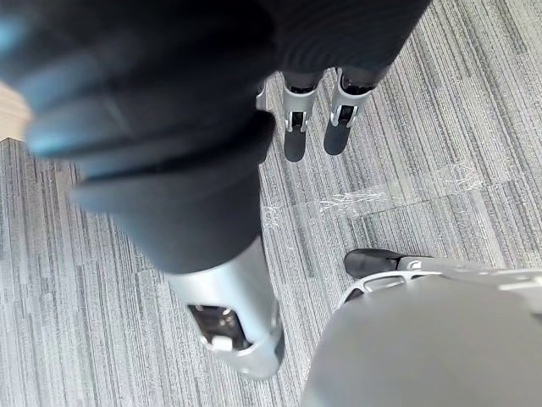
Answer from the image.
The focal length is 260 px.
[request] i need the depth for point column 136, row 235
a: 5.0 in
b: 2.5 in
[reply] b
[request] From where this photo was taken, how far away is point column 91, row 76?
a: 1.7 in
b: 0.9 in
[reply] a
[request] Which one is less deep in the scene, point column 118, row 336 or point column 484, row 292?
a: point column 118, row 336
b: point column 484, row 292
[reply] b
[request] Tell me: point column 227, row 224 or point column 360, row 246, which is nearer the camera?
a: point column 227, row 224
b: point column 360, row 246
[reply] a
